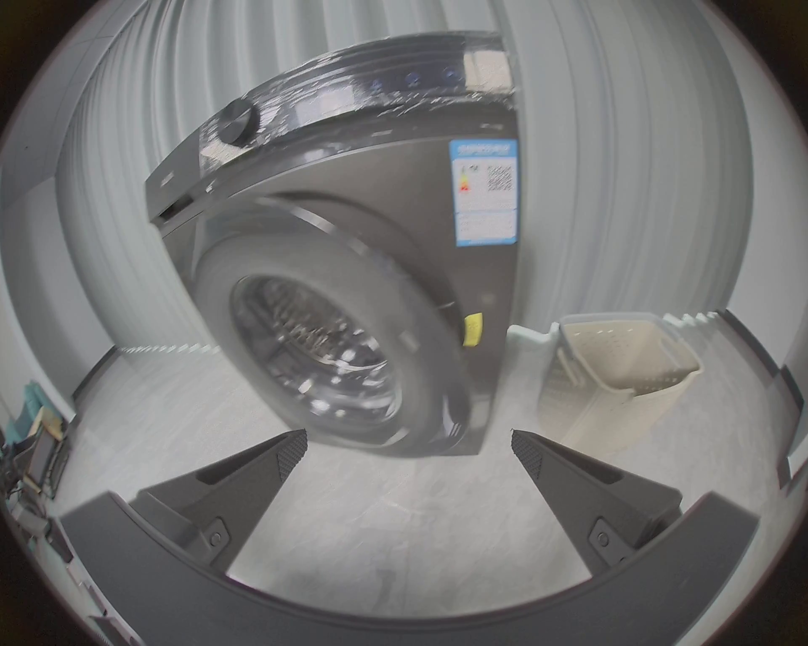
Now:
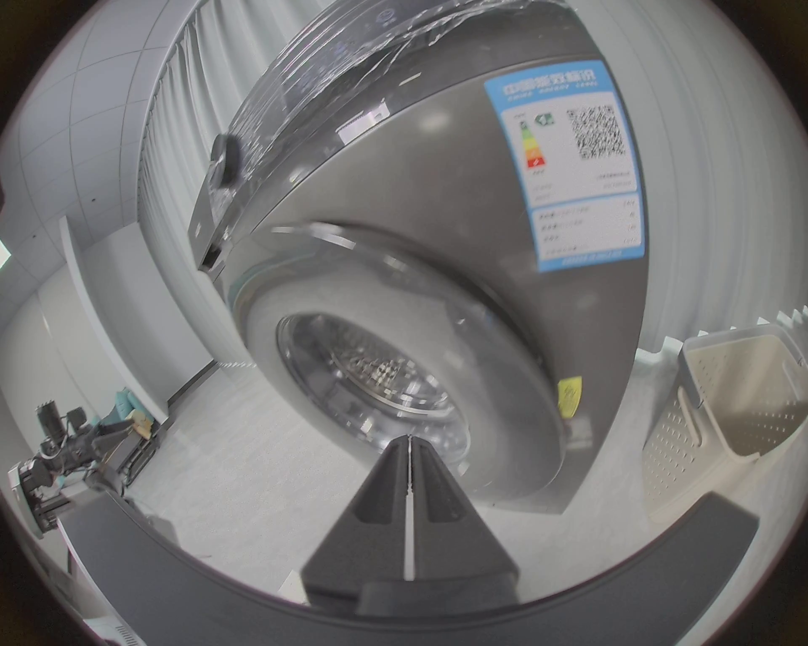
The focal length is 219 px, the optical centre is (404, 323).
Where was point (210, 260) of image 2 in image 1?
[171, 212]
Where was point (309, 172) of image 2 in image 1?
[323, 156]
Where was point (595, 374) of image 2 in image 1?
[488, 313]
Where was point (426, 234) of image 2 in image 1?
[396, 216]
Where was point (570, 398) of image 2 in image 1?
[473, 330]
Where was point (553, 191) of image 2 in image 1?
[470, 205]
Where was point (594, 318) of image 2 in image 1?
[486, 275]
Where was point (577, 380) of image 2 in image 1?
[479, 315]
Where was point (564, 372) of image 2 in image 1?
[469, 311]
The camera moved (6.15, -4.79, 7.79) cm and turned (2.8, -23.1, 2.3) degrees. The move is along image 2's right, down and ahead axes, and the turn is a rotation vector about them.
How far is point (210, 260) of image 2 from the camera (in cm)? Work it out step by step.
Match in image 1: (171, 212)
Lens distortion: too large to triangulate
Estimated depth: about 29.2 cm
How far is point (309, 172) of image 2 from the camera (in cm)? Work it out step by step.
Match in image 1: (323, 156)
Lens distortion: too large to triangulate
Estimated depth: about 13.6 cm
